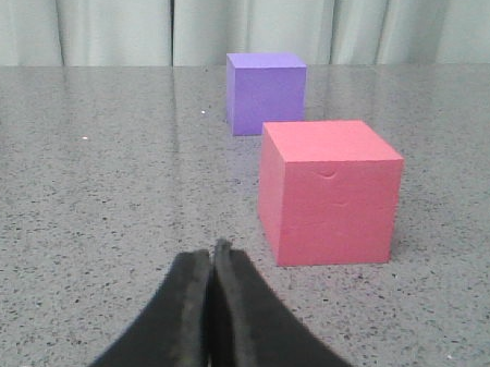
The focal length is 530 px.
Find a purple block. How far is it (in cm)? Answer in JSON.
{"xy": [266, 83], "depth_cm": 44.8}
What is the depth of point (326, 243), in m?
0.277
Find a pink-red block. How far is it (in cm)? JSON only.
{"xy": [331, 174], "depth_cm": 26.2}
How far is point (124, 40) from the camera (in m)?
0.702
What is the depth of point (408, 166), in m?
0.407
